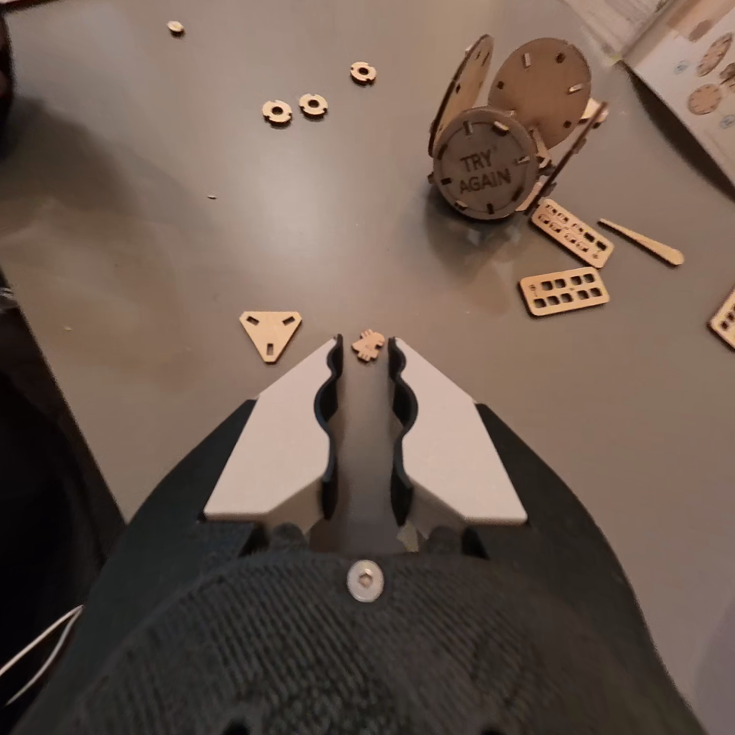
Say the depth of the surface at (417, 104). I'd estimate 0.213 meters.
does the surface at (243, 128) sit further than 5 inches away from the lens Yes
